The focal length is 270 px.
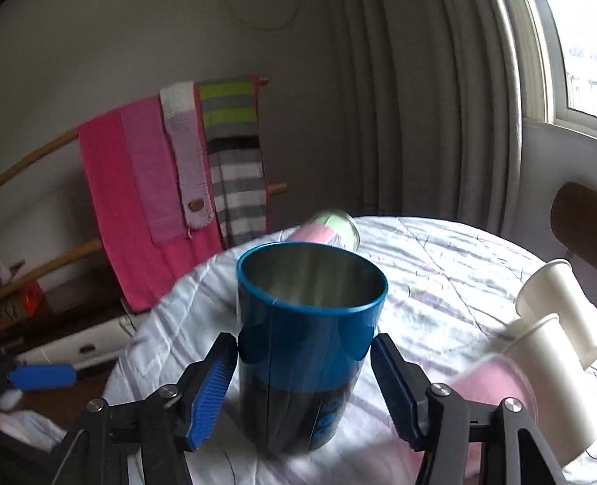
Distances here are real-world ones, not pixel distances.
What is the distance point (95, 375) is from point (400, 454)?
1.470 meters

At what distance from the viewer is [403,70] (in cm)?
79.7

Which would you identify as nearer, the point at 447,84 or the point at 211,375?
the point at 211,375

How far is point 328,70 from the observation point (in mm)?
1213

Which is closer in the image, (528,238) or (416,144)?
(528,238)

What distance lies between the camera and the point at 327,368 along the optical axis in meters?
0.093

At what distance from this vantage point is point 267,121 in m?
1.201

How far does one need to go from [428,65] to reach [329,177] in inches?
31.49

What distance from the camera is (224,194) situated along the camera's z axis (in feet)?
3.147

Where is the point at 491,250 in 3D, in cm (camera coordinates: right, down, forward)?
(26.6, 0.4, 30.1)

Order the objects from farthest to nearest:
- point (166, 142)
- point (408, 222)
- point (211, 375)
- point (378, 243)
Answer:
point (166, 142) → point (408, 222) → point (378, 243) → point (211, 375)

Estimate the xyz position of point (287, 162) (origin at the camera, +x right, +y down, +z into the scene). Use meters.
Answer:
(-0.056, -0.398, 1.297)

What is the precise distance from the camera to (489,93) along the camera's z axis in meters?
0.529

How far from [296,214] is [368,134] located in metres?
0.548

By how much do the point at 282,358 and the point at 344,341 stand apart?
24 millimetres

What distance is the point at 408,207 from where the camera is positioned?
1026 mm

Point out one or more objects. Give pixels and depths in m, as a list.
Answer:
- blue metal cup (308, 343): 0.088 m

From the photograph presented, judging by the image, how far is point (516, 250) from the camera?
297mm
